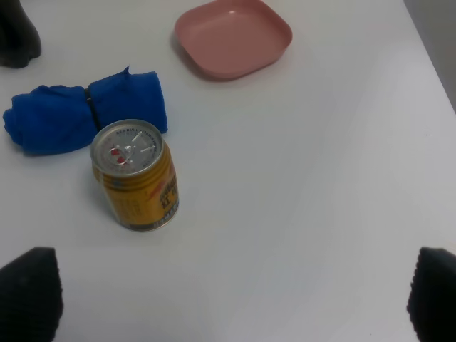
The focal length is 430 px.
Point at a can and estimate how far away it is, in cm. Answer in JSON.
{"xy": [132, 162], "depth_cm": 35.2}
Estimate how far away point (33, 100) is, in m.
0.434
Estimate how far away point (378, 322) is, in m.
0.356
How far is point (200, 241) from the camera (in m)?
0.402
